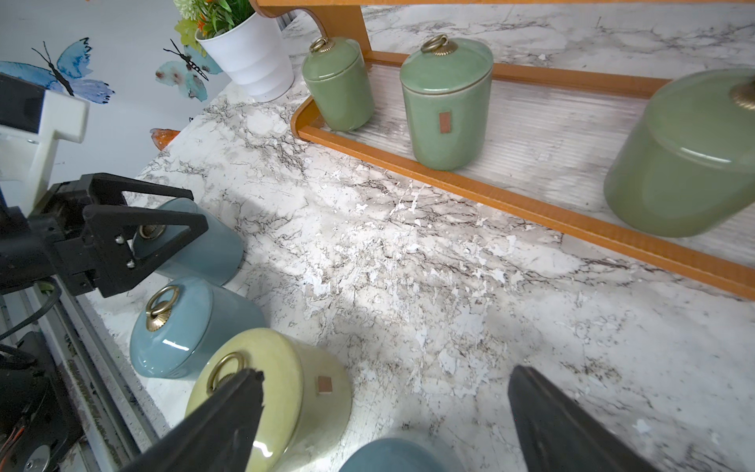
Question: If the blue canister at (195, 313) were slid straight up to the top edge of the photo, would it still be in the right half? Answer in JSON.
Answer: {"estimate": "no"}

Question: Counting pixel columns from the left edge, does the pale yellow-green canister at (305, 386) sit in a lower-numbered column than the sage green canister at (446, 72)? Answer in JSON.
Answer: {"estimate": "yes"}

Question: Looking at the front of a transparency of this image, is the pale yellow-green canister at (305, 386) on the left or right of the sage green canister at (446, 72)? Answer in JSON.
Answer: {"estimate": "left"}

